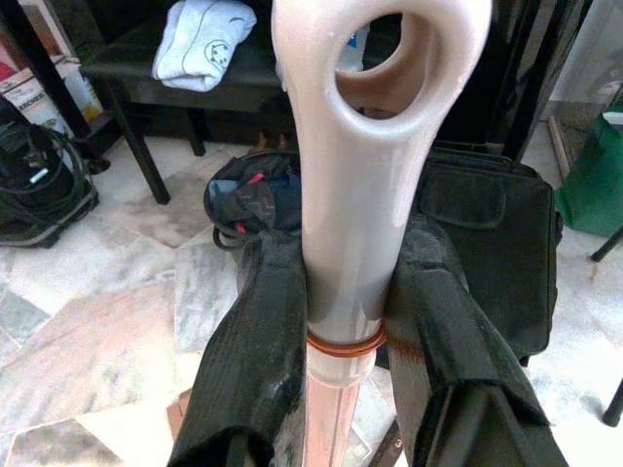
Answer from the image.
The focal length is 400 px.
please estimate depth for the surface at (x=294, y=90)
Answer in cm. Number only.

6.1

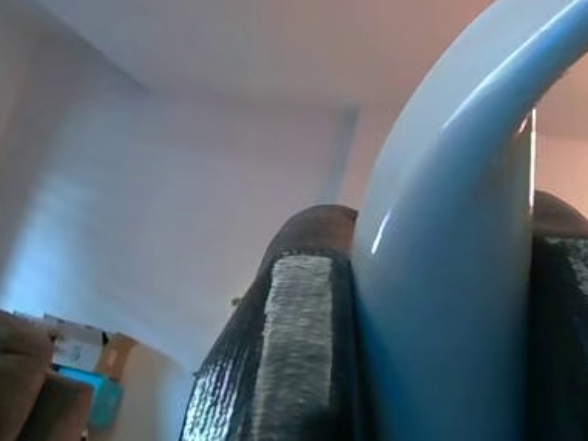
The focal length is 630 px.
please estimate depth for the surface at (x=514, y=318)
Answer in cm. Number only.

6.7

